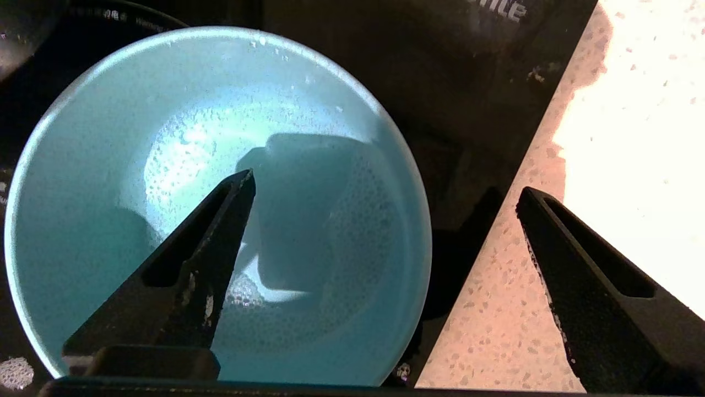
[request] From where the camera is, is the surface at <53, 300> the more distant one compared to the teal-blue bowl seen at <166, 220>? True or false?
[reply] false
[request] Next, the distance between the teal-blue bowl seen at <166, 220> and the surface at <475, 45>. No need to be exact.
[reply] Roughly 14 cm.
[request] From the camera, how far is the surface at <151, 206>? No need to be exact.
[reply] The surface at <151, 206> sits about 13 cm away.
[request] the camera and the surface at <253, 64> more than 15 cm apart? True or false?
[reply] false
